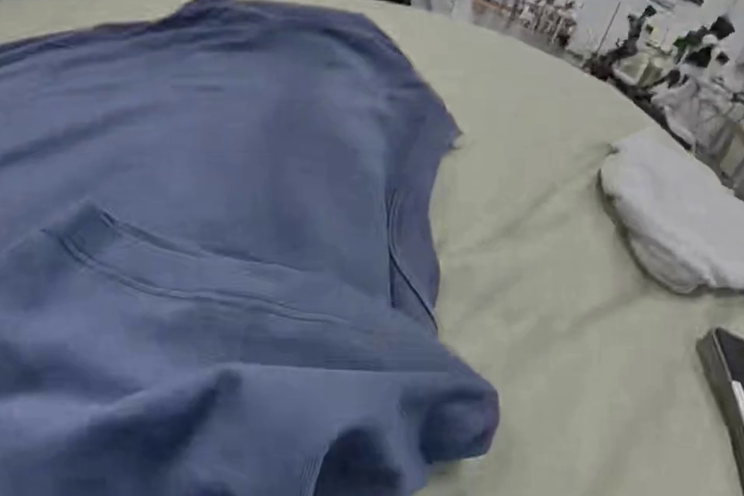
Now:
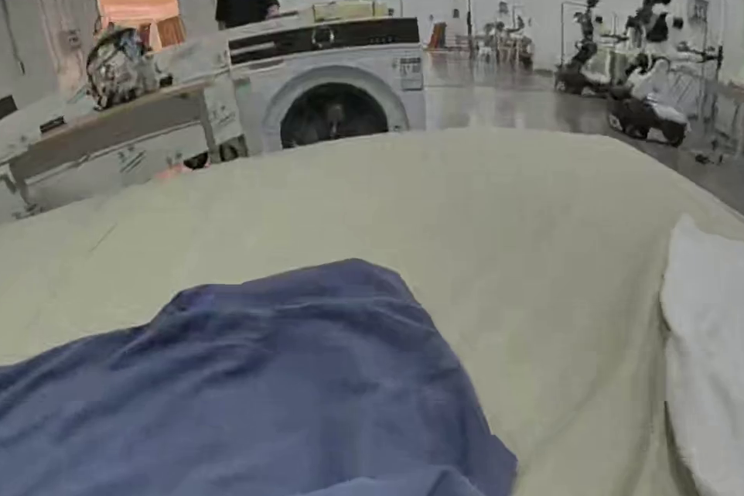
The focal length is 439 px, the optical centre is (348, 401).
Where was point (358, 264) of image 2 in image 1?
[361, 18]
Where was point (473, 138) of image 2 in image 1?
[486, 32]
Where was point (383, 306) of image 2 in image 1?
[374, 40]
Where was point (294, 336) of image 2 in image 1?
[292, 37]
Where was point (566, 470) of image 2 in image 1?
[503, 162]
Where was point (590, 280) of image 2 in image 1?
[553, 112]
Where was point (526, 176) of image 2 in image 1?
[522, 61]
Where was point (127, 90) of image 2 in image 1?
out of view
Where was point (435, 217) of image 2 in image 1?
[433, 44]
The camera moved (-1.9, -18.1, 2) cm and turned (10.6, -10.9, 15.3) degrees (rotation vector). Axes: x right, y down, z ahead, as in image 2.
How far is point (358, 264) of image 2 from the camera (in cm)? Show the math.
Match in image 1: (361, 18)
Lens distortion: too large to triangulate
Depth by eye ≈ 34.8 cm
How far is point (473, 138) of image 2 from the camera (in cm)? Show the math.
Match in image 1: (486, 32)
Lens distortion: too large to triangulate
Depth by eye ≈ 72.2 cm
